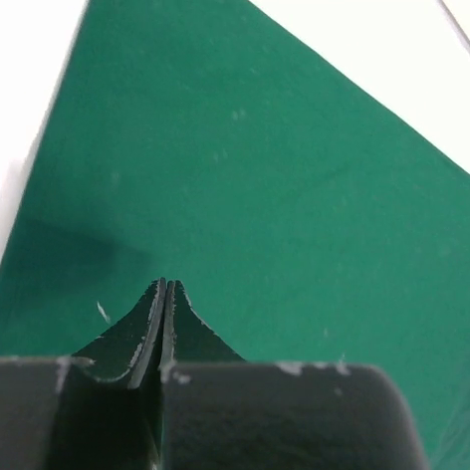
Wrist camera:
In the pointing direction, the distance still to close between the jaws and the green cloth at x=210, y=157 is 5.5 cm.
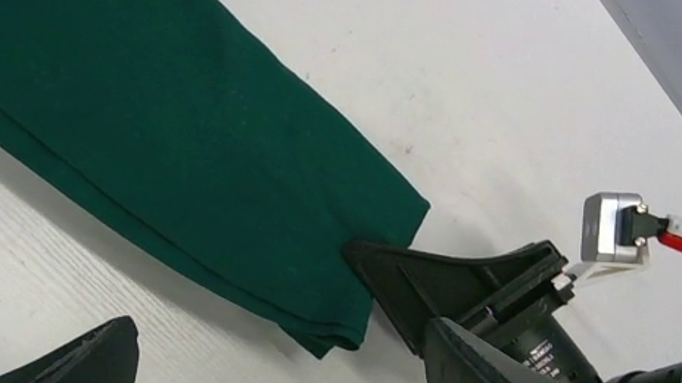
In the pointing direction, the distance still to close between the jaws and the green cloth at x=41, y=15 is 22.9 cm.
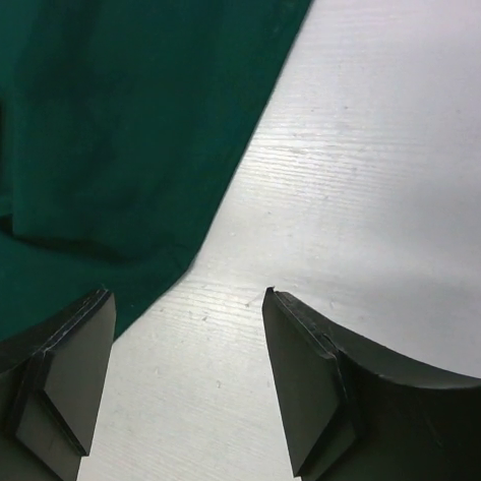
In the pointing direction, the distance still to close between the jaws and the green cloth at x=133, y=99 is 19.5 cm.
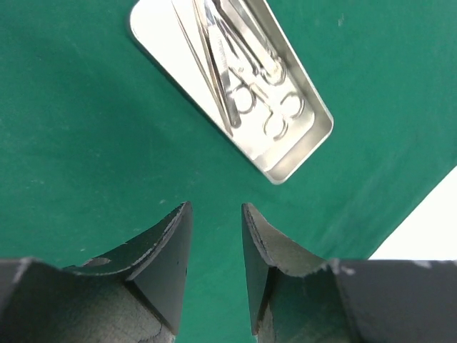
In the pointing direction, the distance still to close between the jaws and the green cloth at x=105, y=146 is 7.8 cm.
